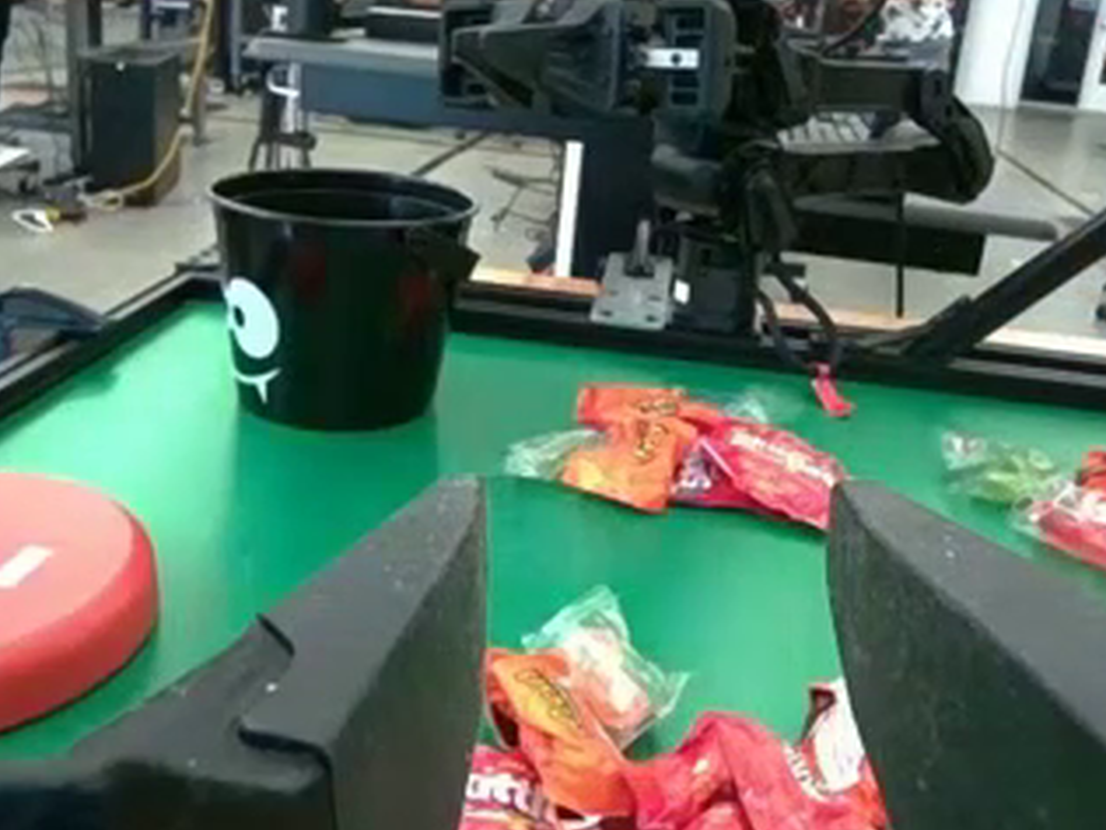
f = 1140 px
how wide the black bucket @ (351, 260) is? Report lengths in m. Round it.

0.11

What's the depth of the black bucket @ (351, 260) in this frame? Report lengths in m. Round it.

0.56

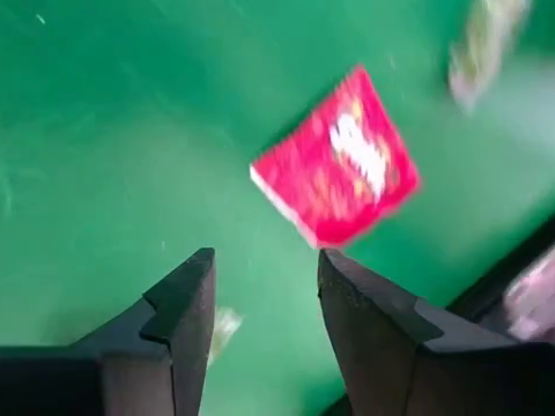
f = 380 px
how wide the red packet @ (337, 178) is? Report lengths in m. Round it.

0.07

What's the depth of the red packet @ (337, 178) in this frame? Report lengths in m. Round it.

0.20

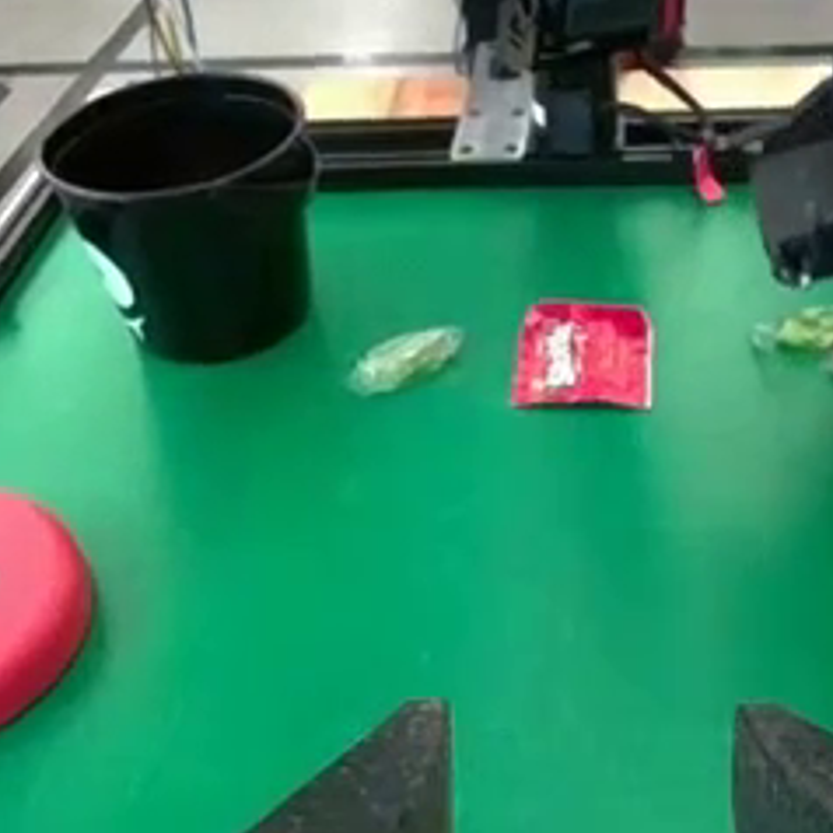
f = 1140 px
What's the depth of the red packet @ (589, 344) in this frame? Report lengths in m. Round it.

0.63

